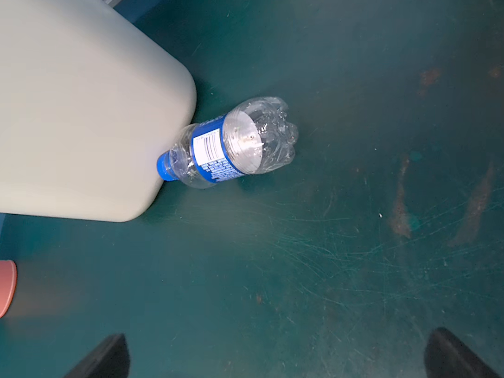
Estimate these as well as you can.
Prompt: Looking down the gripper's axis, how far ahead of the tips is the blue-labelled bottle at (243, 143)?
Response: about 0.178 m

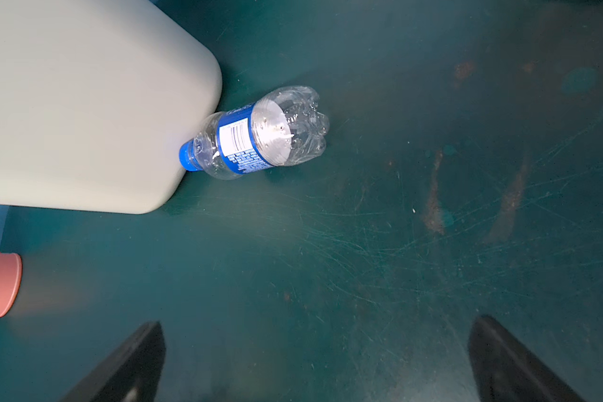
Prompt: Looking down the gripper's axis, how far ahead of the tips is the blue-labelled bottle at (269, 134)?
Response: about 0.173 m

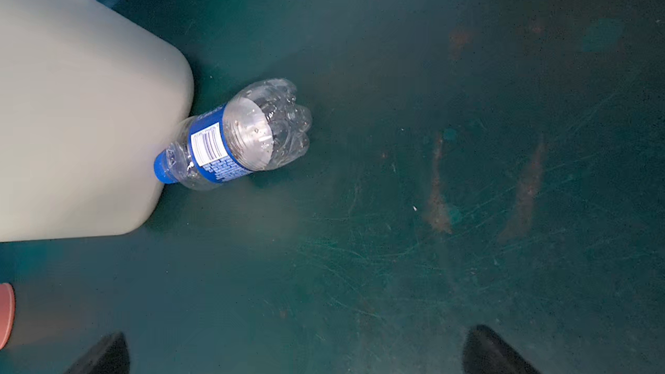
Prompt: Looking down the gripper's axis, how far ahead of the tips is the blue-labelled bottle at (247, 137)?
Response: about 0.163 m

